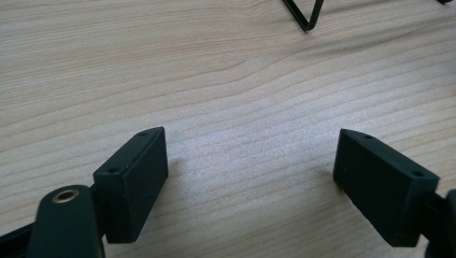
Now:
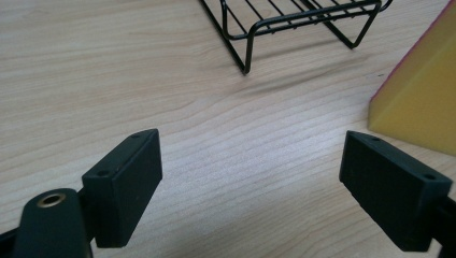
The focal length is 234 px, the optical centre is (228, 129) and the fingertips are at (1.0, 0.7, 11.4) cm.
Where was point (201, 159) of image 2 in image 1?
[257, 131]
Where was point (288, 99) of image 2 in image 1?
[364, 63]
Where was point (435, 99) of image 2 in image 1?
out of view
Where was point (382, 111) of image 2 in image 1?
out of view
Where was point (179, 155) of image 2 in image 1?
[229, 124]
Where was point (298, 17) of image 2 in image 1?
out of view
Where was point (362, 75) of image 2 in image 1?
out of view
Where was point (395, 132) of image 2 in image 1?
out of view
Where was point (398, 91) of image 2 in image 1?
out of view
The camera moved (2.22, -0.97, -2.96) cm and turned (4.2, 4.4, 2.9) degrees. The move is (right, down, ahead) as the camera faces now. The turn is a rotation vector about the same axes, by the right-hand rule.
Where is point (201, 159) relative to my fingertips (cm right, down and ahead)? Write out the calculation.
Same point in image 1: (257, 131)
Lens distortion: small
With the camera's turn undone = (257, 131) rotated by (-4.2, -4.4, -2.9) degrees = (239, 147)
Parallax in x = 239 - 201 = 38 px
Pixels from centre = 239 - 228 = 11 px
Depth = (focal length * move right - pixels from centre * move ahead) / parallax = (234 * 2.22 - 11 * (-2.96)) / 38 = (519.48 - (-32.56)) / 38 = 552.04 / 38 = 14.5 cm
Right of the camera = (x - centre x) * depth / focal length = (201 - 228) * 14.5 / 234 = -1.7 cm
Down from the camera = (y - centre y) * depth / focal length = (159 - 129) * 14.5 / 234 = 1.9 cm
From the fingertips = (right, down, depth) - fingertips = (-1.7, 1.9, 14.5) - (1.0, 0.7, 11.4) = (-2.7, 1.2, 3.1) cm
Between the fingers? no
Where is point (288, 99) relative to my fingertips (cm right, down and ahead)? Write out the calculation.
Same point in image 1: (364, 63)
Lens distortion: small
With the camera's turn undone = (364, 63) rotated by (-4.2, -4.4, -2.9) degrees = (336, 77)
Parallax in x = 336 - 288 = 48 px
Pixels from centre = 336 - 228 = 108 px
Depth = (focal length * move right - pixels from centre * move ahead) / parallax = (234 * 2.22 - 108 * (-2.96)) / 48 = (519.48 - (-319.68)) / 48 = 839.16 / 48 = 17.5 cm
Right of the camera = (x - centre x) * depth / focal length = (288 - 228) * 17.5 / 234 = 4.5 cm
Down from the camera = (y - centre y) * depth / focal length = (99 - 129) * 17.5 / 234 = -2.2 cm
From the fingertips = (right, down, depth) - fingertips = (4.5, -2.2, 17.5) - (1.0, 0.7, 11.4) = (3.5, -2.9, 6.1) cm
Between the fingers? no
